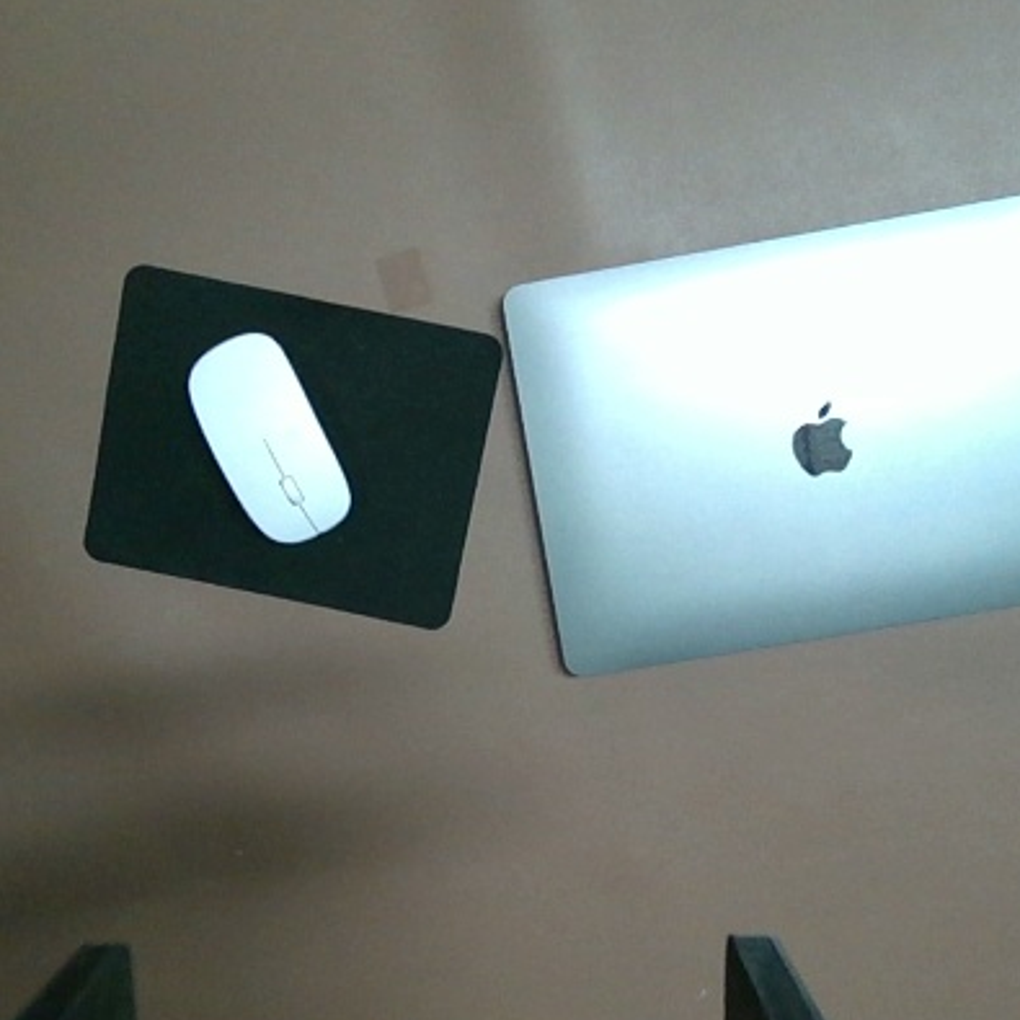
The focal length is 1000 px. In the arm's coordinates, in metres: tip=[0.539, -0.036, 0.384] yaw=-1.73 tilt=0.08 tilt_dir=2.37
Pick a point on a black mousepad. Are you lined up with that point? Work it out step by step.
Black mousepad: pixel (401, 391)
Where the gripper would land: (512, 589)
Error right in the image ≈ -0.058 m
Error up in the image ≈ 0.108 m
Image right, in the arm's axes = (cos(yaw), sin(yaw)) = (cos(-1.73), sin(-1.73)) = (-0.159, -0.987)
Image up, in the arm's axes = (-sin(yaw), cos(yaw)) = (0.987, -0.159)
Move = error right × image right + error up × image up = -0.058 × (-0.159, -0.987) + 0.108 × (0.987, -0.159) = (0.116, 0.040) m
Goal = tip + move = (0.539, -0.036) + (0.116, 0.040) = (0.655, 0.004) m
Length of the move = √(0.116² + 0.040²) = 0.123 m
Lined up (within 0.02 m)? 0.123 ≥ 0.02, so no
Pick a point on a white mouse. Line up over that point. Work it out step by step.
White mouse: pixel (259, 419)
Where the gripper would land: (512, 589)
Error right in the image ≈ -0.129 m
Error up in the image ≈ 0.094 m
Image right, in the arm's axes = (cos(yaw), sin(yaw)) = (cos(-1.73), sin(-1.73)) = (-0.159, -0.987)
Image up, in the arm's axes = (-sin(yaw), cos(yaw)) = (0.987, -0.159)
Move = error right × image right + error up × image up = -0.129 × (-0.159, -0.987) + 0.094 × (0.987, -0.159) = (0.113, 0.112) m
Goal = tip + move = (0.539, -0.036) + (0.113, 0.112) = (0.652, 0.076) m
Length of the move = √(0.113² + 0.112²) = 0.159 m
Lined up before the move (within 0.02 m)? 0.159 ≥ 0.02, so no
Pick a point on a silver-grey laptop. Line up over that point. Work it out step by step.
Silver-grey laptop: pixel (843, 429)
Where the gripper would land: (512, 589)
Error right in the image ≈ 0.175 m
Error up in the image ≈ 0.084 m
Image right, in the arm's axes = (cos(yaw), sin(yaw)) = (cos(-1.73), sin(-1.73)) = (-0.159, -0.987)
Image up, in the arm's axes = (-sin(yaw), cos(yaw)) = (0.987, -0.159)
Move = error right × image right + error up × image up = 0.175 × (-0.159, -0.987) + 0.084 × (0.987, -0.159) = (0.055, -0.186) m
Goal = tip + move = (0.539, -0.036) + (0.055, -0.186) = (0.594, -0.222) m
Length of the move = √(0.055² + (-0.186)²) = 0.194 m
Lined up before the move (within 0.02 m)? 0.194 ≥ 0.02, so no
